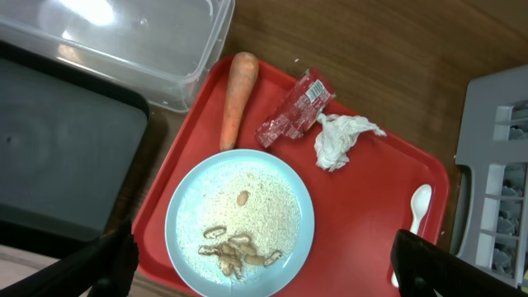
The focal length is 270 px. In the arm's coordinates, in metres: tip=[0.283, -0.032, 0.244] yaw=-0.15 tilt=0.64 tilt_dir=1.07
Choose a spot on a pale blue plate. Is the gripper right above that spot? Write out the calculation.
Pale blue plate: pixel (275, 275)
Spot straight below the gripper: (213, 202)
Error right in the image ≈ 0.081 m
Error up in the image ≈ -0.093 m
Image right, in the arm's axes = (cos(yaw), sin(yaw)) = (cos(-0.15), sin(-0.15)) = (0.989, -0.149)
Image up, in the arm's axes = (-sin(yaw), cos(yaw)) = (0.149, 0.989)
Move = error right × image right + error up × image up = 0.081 × (0.989, -0.149) + (-0.093) × (0.149, 0.989) = (0.066, -0.104) m
Goal = tip + move = (0.283, -0.032) + (0.066, -0.104) = (0.349, -0.136) m
Length of the move = √(0.066² + (-0.104)²) = 0.123 m
Lined up (within 0.02 m)? 0.123 ≥ 0.02, so no
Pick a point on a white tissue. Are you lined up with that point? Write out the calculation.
White tissue: pixel (343, 127)
Spot straight below the gripper: (213, 202)
Error right in the image ≈ 0.171 m
Error up in the image ≈ 0.101 m
Image right, in the arm's axes = (cos(yaw), sin(yaw)) = (cos(-0.15), sin(-0.15)) = (0.989, -0.149)
Image up, in the arm's axes = (-sin(yaw), cos(yaw)) = (0.149, 0.989)
Move = error right × image right + error up × image up = 0.171 × (0.989, -0.149) + 0.101 × (0.149, 0.989) = (0.184, 0.074) m
Goal = tip + move = (0.283, -0.032) + (0.184, 0.074) = (0.467, 0.042) m
Length of the move = √(0.184² + 0.074²) = 0.198 m
Lined up (within 0.02 m)? 0.198 ≥ 0.02, so no
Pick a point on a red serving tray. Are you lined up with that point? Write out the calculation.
Red serving tray: pixel (361, 193)
Spot straight below the gripper: (213, 202)
Error right in the image ≈ 0.217 m
Error up in the image ≈ 0.011 m
Image right, in the arm's axes = (cos(yaw), sin(yaw)) = (cos(-0.15), sin(-0.15)) = (0.989, -0.149)
Image up, in the arm's axes = (-sin(yaw), cos(yaw)) = (0.149, 0.989)
Move = error right × image right + error up × image up = 0.217 × (0.989, -0.149) + 0.011 × (0.149, 0.989) = (0.216, -0.021) m
Goal = tip + move = (0.283, -0.032) + (0.216, -0.021) = (0.499, -0.053) m
Length of the move = √(0.216² + (-0.021)²) = 0.217 m
Lined up (within 0.02 m)? 0.217 ≥ 0.02, so no
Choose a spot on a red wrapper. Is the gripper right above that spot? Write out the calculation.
Red wrapper: pixel (290, 120)
Spot straight below the gripper: (213, 202)
Error right in the image ≈ 0.096 m
Error up in the image ≈ 0.107 m
Image right, in the arm's axes = (cos(yaw), sin(yaw)) = (cos(-0.15), sin(-0.15)) = (0.989, -0.149)
Image up, in the arm's axes = (-sin(yaw), cos(yaw)) = (0.149, 0.989)
Move = error right × image right + error up × image up = 0.096 × (0.989, -0.149) + 0.107 × (0.149, 0.989) = (0.111, 0.092) m
Goal = tip + move = (0.283, -0.032) + (0.111, 0.092) = (0.394, 0.060) m
Length of the move = √(0.111² + 0.092²) = 0.144 m
Lined up (within 0.02 m)? 0.144 ≥ 0.02, so no
